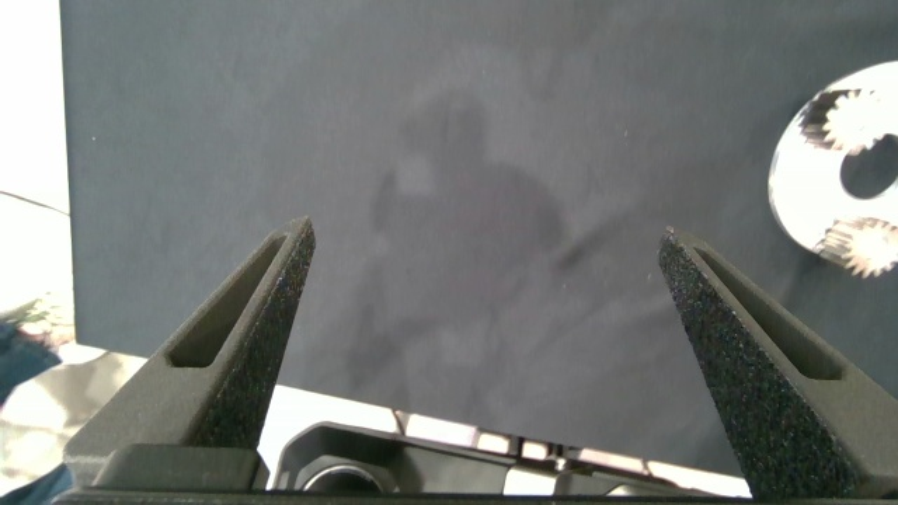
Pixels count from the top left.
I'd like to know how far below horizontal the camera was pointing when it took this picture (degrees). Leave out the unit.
73

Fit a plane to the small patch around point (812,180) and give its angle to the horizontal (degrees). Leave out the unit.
1

